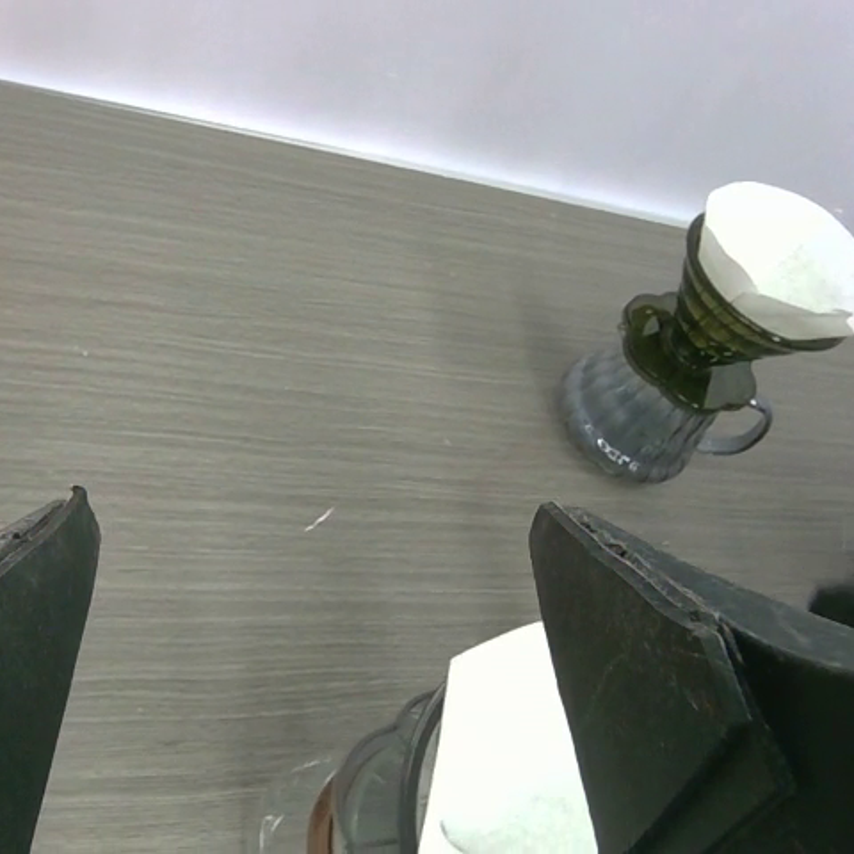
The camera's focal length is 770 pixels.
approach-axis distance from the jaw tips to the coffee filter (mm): 253
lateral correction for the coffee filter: right
